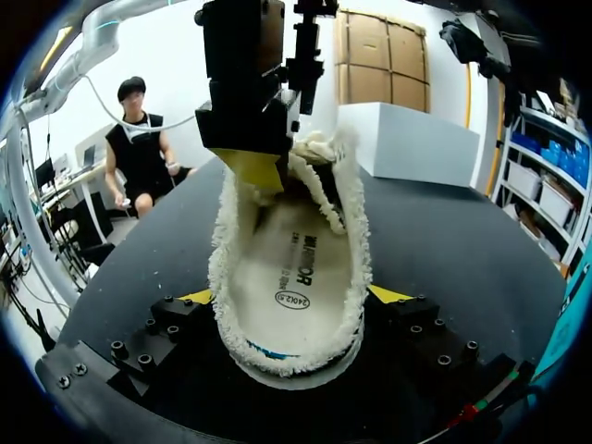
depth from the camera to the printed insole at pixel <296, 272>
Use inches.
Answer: 4.3 in
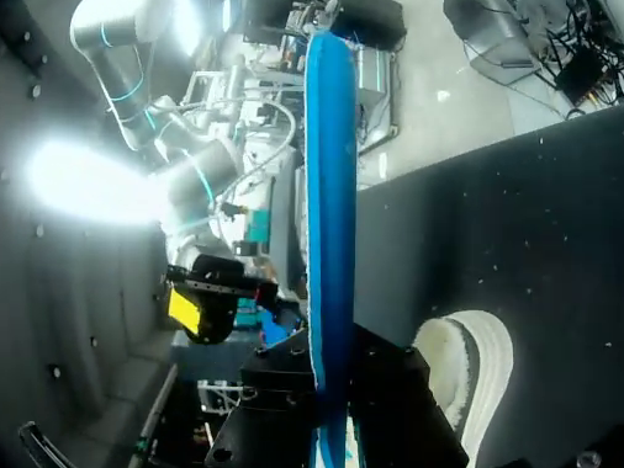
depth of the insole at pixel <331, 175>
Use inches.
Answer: 2.4 in
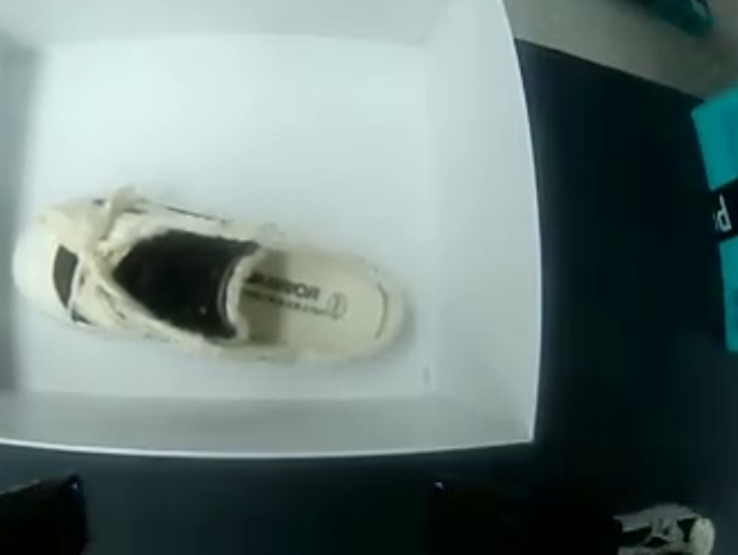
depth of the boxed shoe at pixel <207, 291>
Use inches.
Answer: 9.9 in
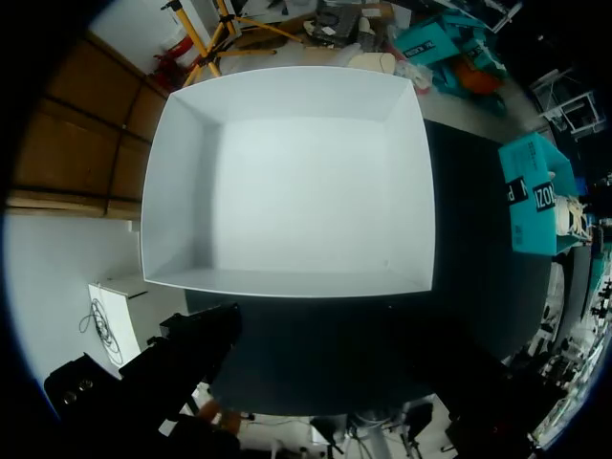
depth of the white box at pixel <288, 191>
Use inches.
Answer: 13.5 in
